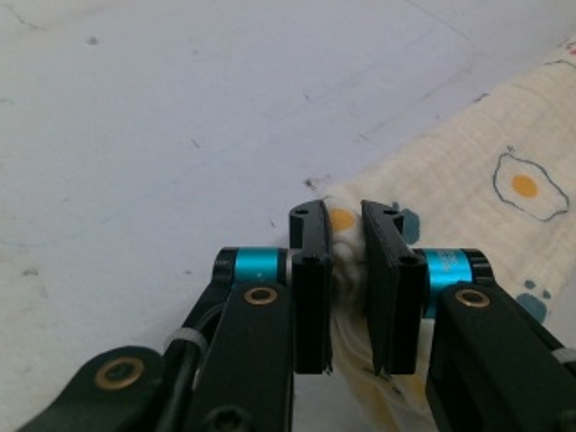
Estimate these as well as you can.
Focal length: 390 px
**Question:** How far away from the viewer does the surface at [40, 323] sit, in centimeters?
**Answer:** Its depth is about 13.8 cm.

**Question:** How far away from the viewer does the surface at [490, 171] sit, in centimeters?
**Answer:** Its depth is about 14.6 cm.

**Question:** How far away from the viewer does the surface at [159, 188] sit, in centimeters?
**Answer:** Its depth is about 17.2 cm.

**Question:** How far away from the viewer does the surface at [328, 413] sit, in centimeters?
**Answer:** Its depth is about 12.6 cm.

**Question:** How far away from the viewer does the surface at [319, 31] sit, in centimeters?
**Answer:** Its depth is about 24.5 cm.

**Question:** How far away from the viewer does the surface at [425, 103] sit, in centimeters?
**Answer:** Its depth is about 21.3 cm.

